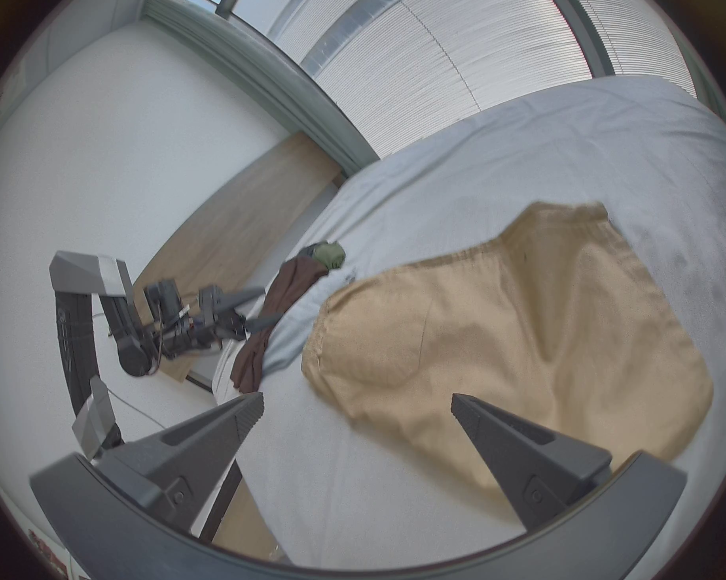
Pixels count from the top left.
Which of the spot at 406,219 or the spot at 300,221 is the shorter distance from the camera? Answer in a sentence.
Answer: The spot at 406,219 is closer to the camera.
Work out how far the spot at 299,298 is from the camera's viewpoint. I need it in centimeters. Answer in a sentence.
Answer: Its depth is about 47.3 centimeters.
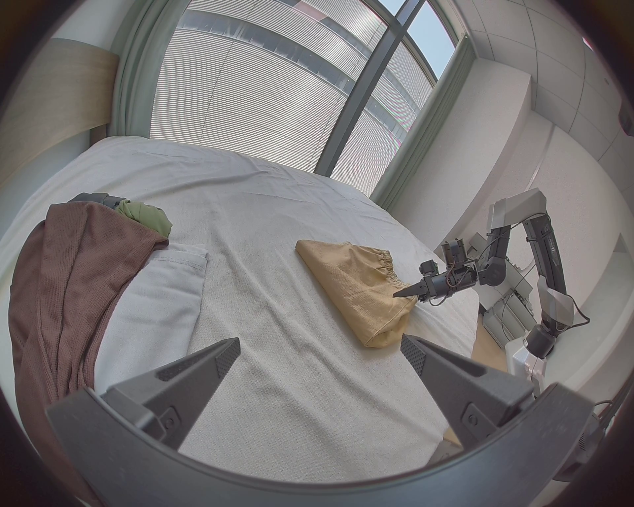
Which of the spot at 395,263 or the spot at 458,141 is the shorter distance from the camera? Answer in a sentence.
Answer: The spot at 395,263 is closer to the camera.
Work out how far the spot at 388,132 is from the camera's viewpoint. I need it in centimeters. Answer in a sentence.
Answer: Its depth is about 141.4 centimeters.
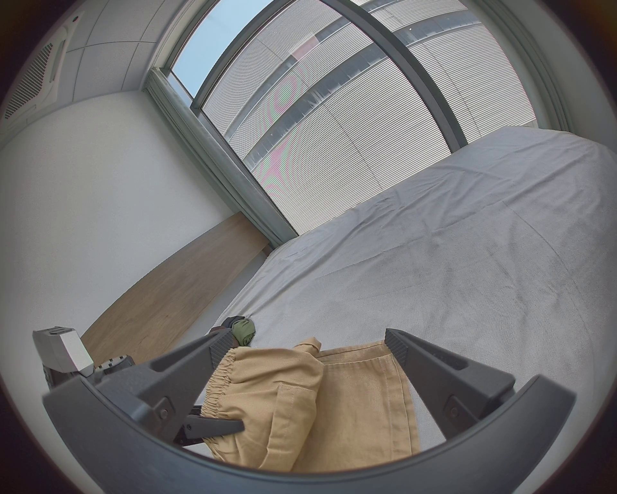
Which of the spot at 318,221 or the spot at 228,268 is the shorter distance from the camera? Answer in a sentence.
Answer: The spot at 228,268 is closer to the camera.
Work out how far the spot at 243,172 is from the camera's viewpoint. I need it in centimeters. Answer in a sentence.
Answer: Its depth is about 128.3 centimeters.
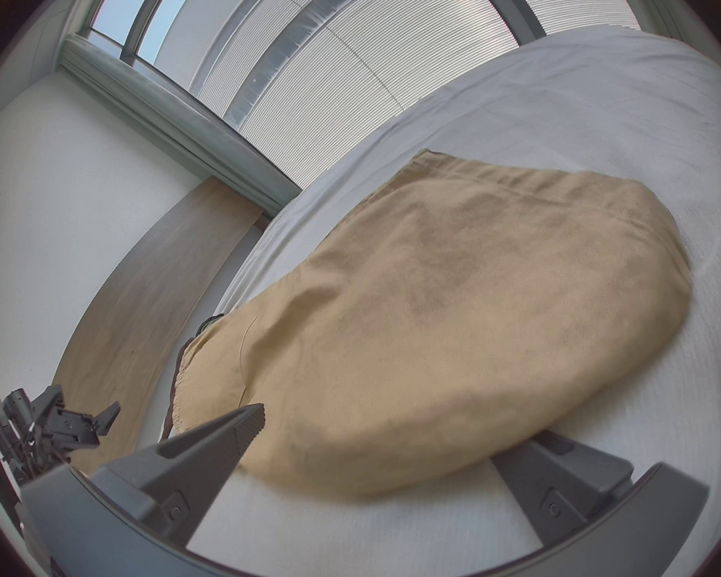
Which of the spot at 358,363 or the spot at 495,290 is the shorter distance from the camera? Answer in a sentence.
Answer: The spot at 495,290 is closer to the camera.
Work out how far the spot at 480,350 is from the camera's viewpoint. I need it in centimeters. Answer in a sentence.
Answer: Its depth is about 6.0 centimeters.
